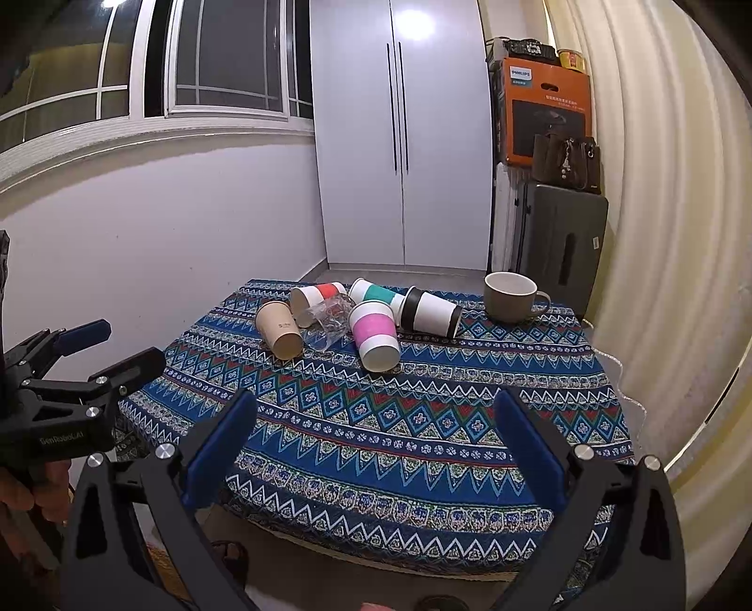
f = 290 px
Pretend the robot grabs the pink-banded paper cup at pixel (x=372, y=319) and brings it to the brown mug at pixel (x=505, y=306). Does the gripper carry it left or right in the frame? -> right
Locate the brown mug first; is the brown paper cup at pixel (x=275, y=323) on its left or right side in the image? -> left
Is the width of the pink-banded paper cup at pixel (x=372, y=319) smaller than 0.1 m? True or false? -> true
